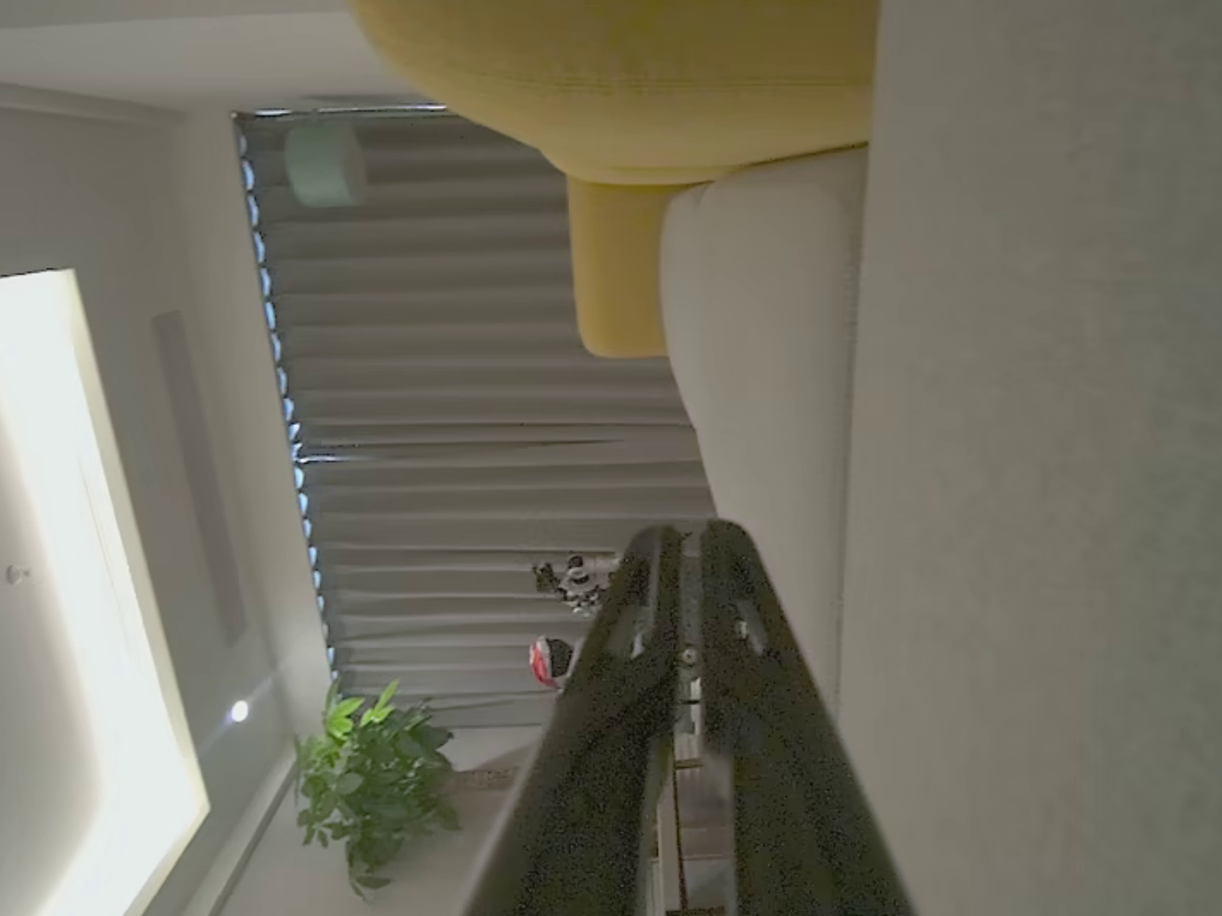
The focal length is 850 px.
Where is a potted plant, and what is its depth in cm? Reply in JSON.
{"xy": [377, 769], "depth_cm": 349.0}
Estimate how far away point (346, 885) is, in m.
3.40
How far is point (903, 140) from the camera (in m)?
0.34
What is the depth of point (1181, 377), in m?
0.17
